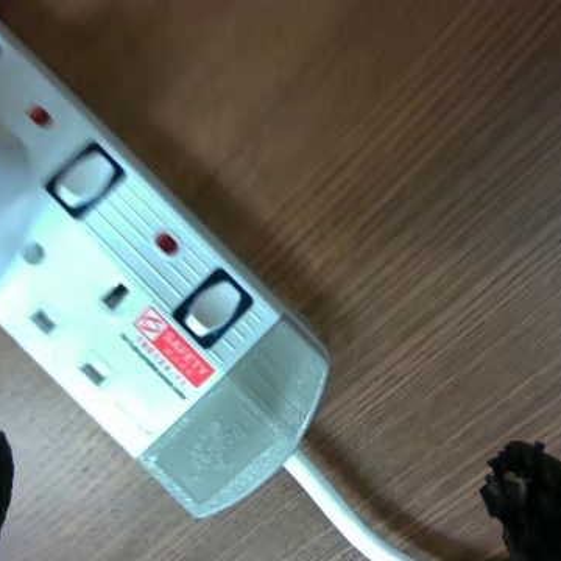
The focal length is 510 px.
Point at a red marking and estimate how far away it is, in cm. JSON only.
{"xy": [155, 328], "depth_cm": 15.1}
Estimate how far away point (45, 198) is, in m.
0.150
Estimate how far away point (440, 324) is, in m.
0.164
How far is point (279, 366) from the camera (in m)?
0.152
